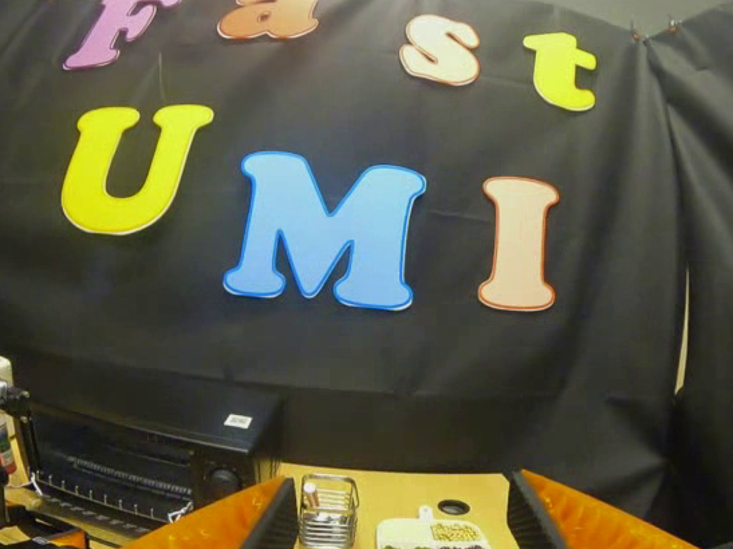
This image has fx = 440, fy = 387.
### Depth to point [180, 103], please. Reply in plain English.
The depth of point [180, 103] is 76.9 cm.

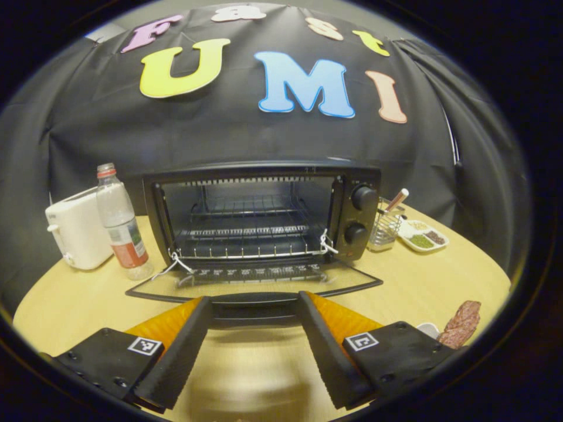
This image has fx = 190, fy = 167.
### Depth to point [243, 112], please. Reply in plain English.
The depth of point [243, 112] is 51.2 cm.

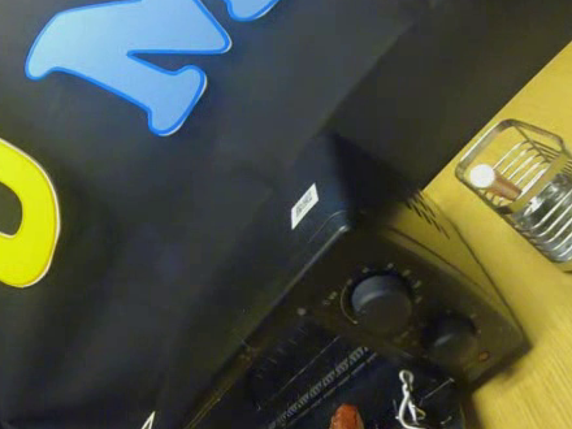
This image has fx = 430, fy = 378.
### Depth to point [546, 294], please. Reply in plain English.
The depth of point [546, 294] is 26.7 cm.

